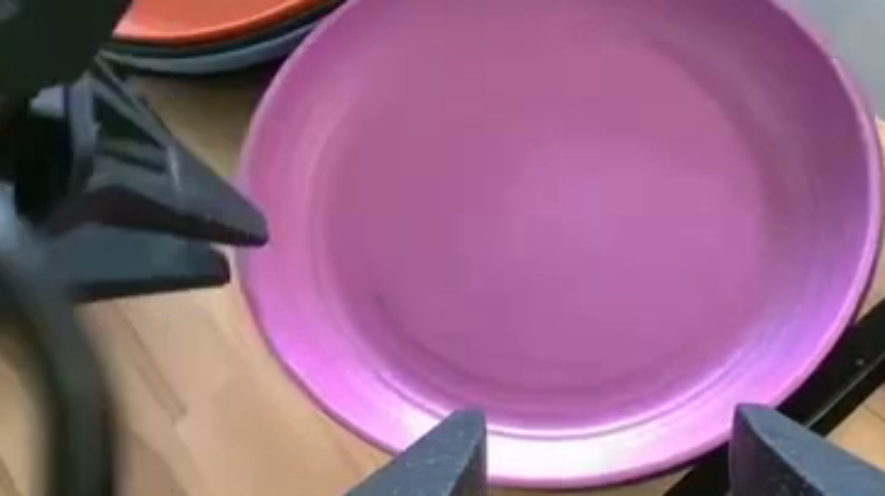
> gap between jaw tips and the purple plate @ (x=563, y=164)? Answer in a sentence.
The purple plate @ (x=563, y=164) sits 166 millimetres from the gripper's fingertips.
